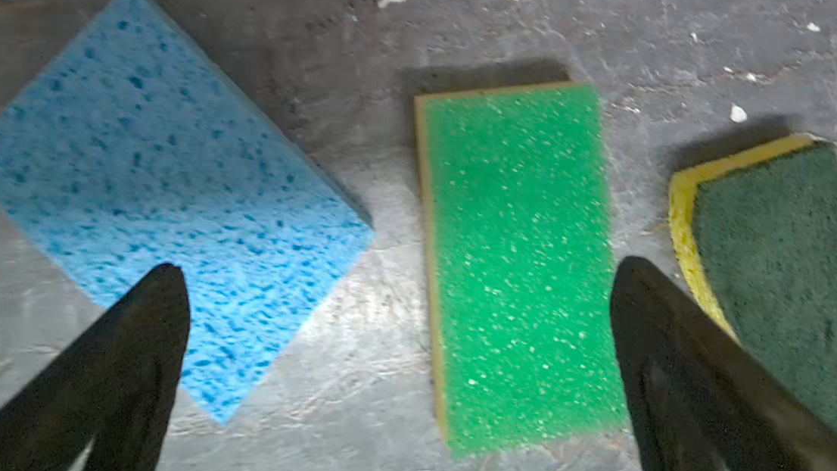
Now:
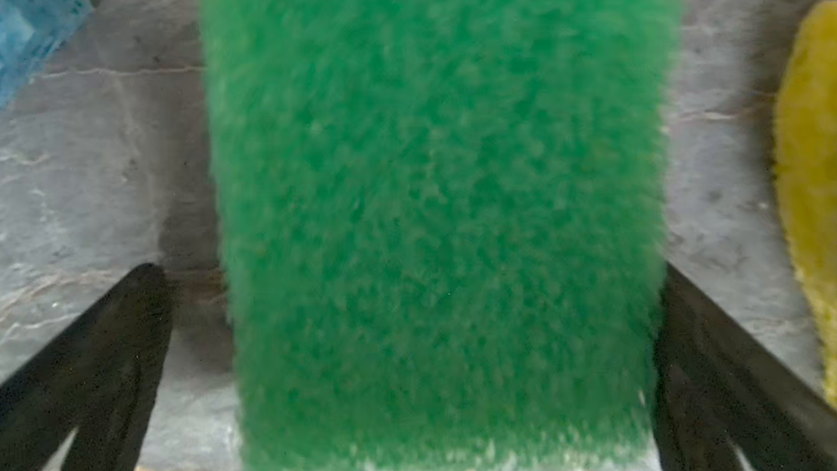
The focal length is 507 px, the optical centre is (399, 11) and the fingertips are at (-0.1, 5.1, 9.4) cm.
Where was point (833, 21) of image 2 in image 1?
[678, 183]
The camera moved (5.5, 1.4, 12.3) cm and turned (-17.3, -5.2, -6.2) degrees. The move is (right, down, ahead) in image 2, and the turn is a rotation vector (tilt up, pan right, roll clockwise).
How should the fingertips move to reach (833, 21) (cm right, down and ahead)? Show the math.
Same point in image 1: (678, 183)
Lens distortion: small
With the camera's turn undone = (678, 183) rotated by (17.3, 5.2, 6.2) degrees = (709, 59)
Shift in x = 709 − 833 = -124 px
Pixels from centre = 709 − 399 = 310 px
Depth = (focal length × move right − pixels from centre × move ahead) ÷ shift = (507 × 5.5 − 310 × 12.3) ÷ (-124) = (2788.5 − 3813) ÷ (-124) = -1024.5 ÷ (-124) = 8.3 cm
Right of the camera = (x − centre x) × depth ÷ focal length = (833 − 399) × 8.3 ÷ 507 = 7.1 cm
Down from the camera = (y − centre y) × depth ÷ focal length = (21 − 11) × 8.3 ÷ 507 = 0.2 cm
Offset = (right, down, depth) − fingertips = (7.1, 0.2, 8.3) − (-0.1, 5.1, 9.4) = (7.2, -4.9, -1.1) cm
Between the fingers? no
